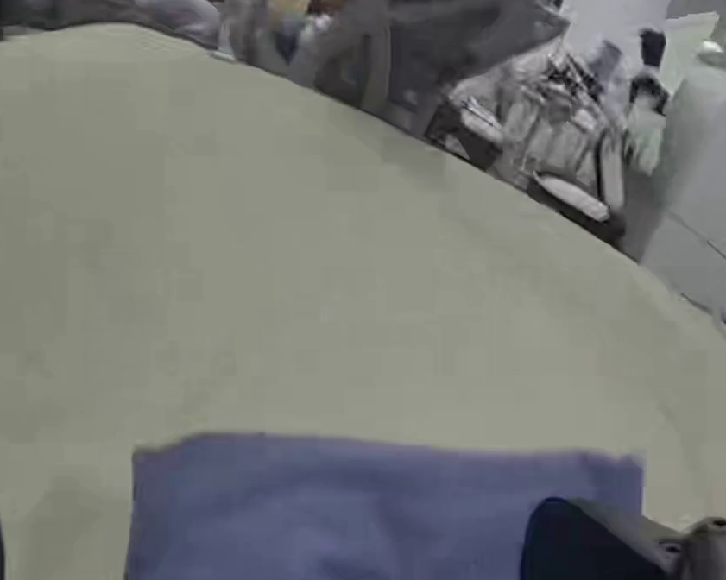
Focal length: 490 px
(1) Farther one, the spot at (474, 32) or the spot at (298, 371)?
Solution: the spot at (474, 32)
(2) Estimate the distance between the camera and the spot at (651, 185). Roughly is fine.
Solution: about 11 feet
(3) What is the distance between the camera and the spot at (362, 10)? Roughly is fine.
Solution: about 3 feet
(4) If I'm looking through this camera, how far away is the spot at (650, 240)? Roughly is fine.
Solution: about 10 feet
